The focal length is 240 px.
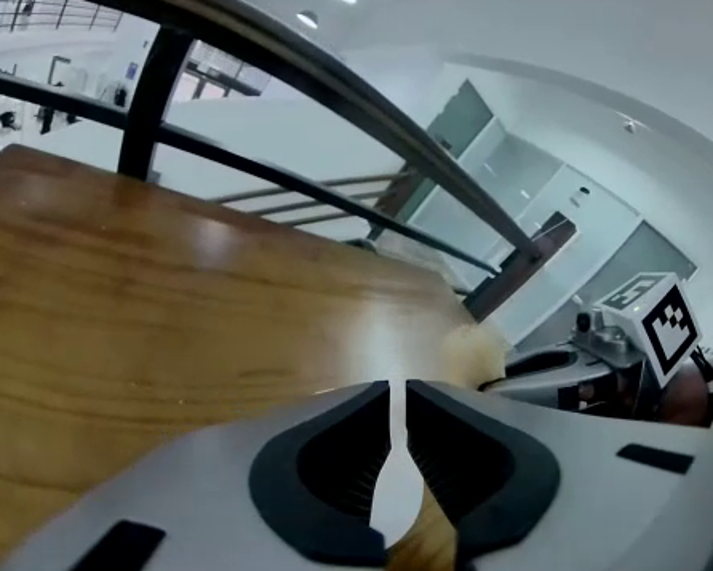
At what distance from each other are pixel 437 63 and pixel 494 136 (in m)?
1.558

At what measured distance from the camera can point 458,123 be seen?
9.497 ft

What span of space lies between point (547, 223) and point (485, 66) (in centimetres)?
191.6

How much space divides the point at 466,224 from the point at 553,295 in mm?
1648

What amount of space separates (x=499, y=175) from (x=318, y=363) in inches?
163.08

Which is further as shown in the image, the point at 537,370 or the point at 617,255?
the point at 617,255

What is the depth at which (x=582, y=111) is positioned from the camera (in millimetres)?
1935

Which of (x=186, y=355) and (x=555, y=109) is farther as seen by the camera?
(x=555, y=109)

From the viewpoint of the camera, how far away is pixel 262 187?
6.065 ft

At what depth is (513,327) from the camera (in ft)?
9.441

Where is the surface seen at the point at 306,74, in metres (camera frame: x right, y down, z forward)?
(-0.092, -0.327, 0.302)

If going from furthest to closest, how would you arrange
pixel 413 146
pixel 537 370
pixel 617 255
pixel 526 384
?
pixel 617 255
pixel 413 146
pixel 537 370
pixel 526 384

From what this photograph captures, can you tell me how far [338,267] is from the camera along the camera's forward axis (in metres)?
0.435

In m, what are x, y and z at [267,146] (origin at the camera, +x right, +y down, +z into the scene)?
(-0.685, -1.006, 1.601)

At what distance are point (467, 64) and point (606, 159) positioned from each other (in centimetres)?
219.7

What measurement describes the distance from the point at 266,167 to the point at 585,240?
3.528m

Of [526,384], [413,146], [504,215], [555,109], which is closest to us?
[526,384]

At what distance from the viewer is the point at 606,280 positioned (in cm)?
198.2

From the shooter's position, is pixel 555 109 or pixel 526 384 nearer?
pixel 526 384

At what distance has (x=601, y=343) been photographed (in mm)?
133

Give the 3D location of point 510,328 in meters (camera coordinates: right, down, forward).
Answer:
(2.091, 0.641, 2.905)

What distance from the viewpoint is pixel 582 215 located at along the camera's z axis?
222.0 centimetres

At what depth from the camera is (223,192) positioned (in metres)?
1.774
